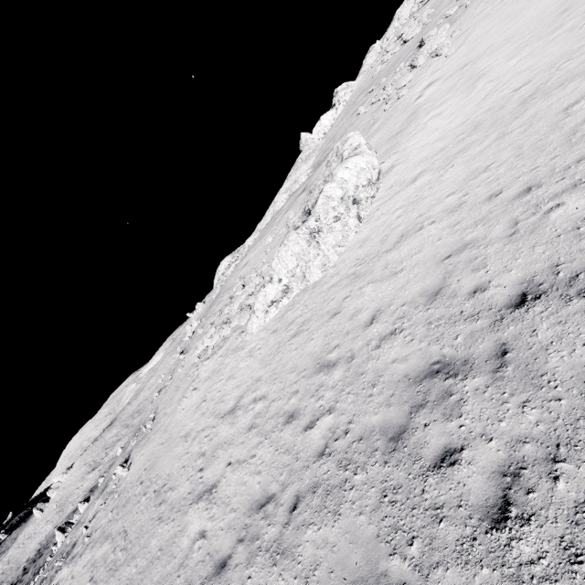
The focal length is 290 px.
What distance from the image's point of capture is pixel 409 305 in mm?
8758

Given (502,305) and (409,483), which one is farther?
(502,305)

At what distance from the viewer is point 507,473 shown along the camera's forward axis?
4.38 meters

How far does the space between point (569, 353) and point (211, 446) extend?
12.0m

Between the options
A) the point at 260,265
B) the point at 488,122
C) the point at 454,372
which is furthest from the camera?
the point at 260,265

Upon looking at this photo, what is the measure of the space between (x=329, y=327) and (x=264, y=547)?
6740mm

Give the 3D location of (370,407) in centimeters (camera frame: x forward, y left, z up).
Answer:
(731, -195, -287)

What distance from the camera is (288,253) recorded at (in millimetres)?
15352

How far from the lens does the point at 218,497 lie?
9.50m

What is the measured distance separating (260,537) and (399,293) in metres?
7.67

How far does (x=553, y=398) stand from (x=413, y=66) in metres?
27.2

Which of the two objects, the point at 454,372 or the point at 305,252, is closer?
the point at 454,372

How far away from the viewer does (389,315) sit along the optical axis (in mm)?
9133

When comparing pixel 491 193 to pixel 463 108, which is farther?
pixel 463 108

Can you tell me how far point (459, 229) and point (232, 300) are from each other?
1526 centimetres

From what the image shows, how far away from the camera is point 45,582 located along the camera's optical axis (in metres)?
18.3

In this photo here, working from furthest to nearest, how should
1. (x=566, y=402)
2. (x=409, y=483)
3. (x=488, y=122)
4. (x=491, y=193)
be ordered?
1. (x=488, y=122)
2. (x=491, y=193)
3. (x=409, y=483)
4. (x=566, y=402)

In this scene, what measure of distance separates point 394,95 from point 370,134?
367cm

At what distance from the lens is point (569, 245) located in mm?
6336

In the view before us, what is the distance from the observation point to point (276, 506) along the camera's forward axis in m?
7.43

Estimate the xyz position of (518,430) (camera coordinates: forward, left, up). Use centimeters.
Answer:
(465, -360, -219)

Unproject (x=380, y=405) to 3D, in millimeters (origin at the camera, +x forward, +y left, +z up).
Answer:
(7125, -2149, -2750)

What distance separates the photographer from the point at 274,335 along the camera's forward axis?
1449 centimetres
